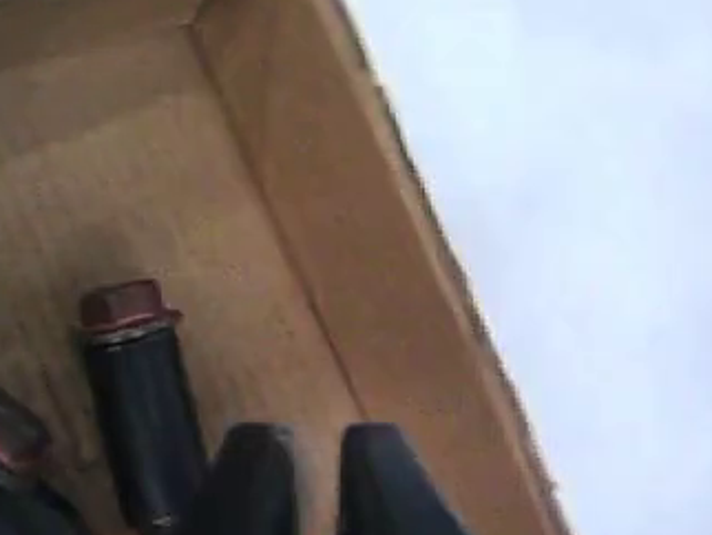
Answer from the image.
Estimate depth: the point at 160,434.

about 19.8 centimeters

the depth at the point at 228,315?

about 22.5 centimeters

From this vantage point, how far off is the point at 80,418?

about 20.5 centimeters

What's the z-distance of the point at 452,337 from the camera?

about 20.9 centimeters

Along the viewing direction, how far away is the point at 98,239?

about 21.0 centimeters

